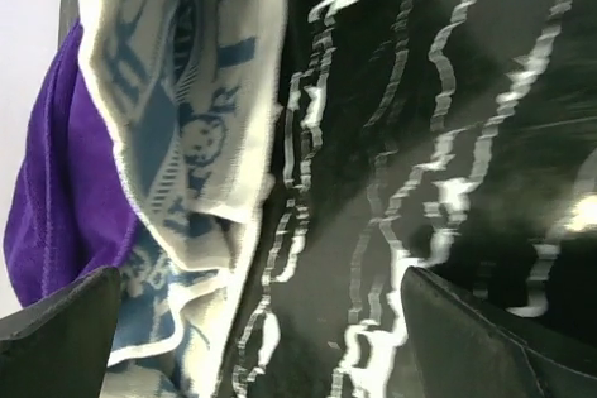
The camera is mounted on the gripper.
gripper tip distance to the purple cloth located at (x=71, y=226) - 6.5 in
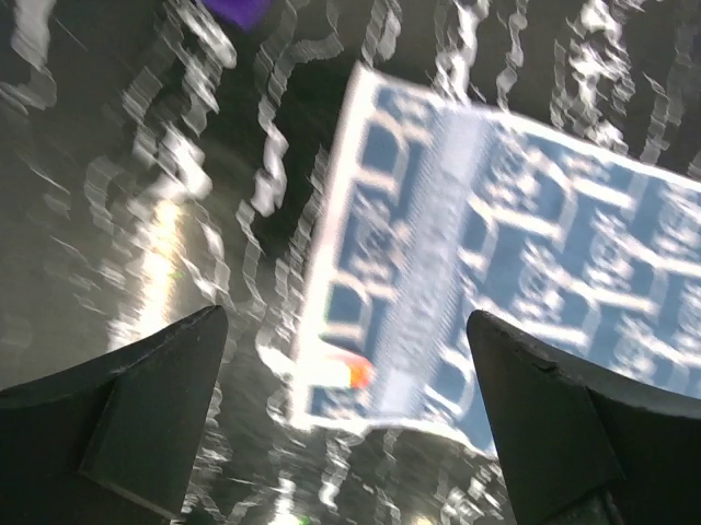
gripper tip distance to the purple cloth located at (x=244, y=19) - 8.2 in
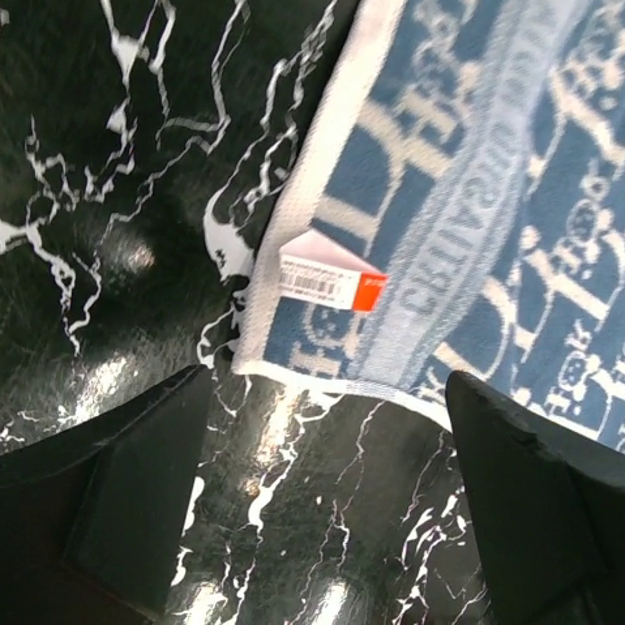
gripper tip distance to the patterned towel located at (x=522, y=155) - 6.3 in
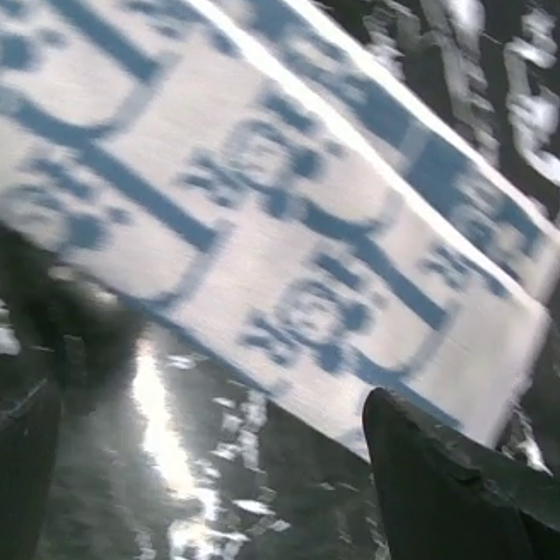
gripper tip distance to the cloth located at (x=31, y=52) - 6.3 in
